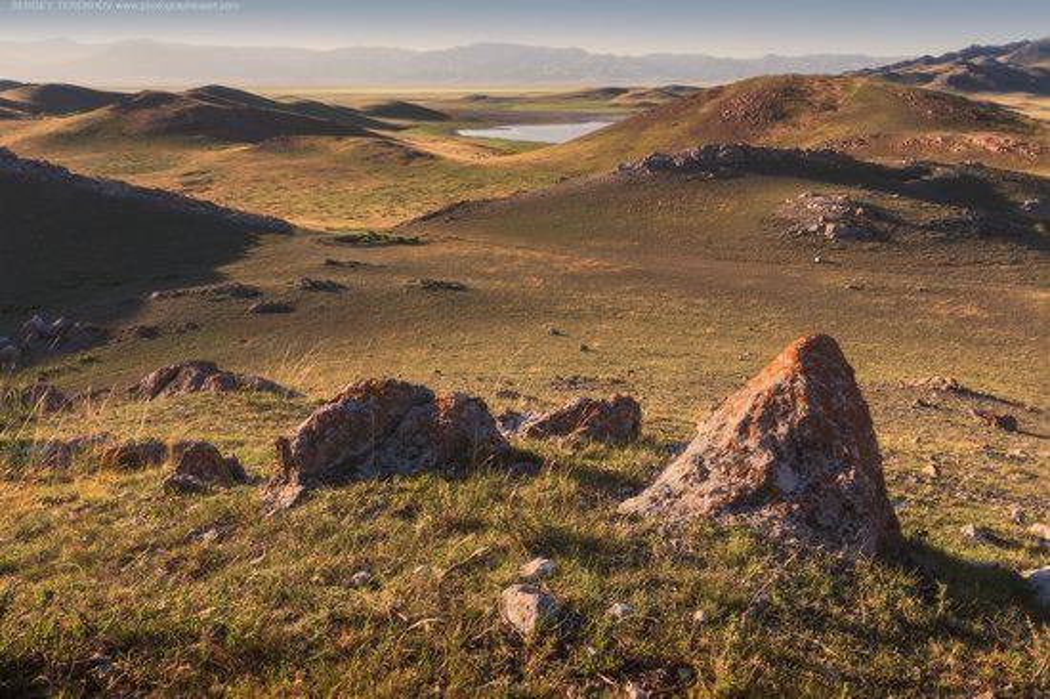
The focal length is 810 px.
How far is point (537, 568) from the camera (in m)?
6.332
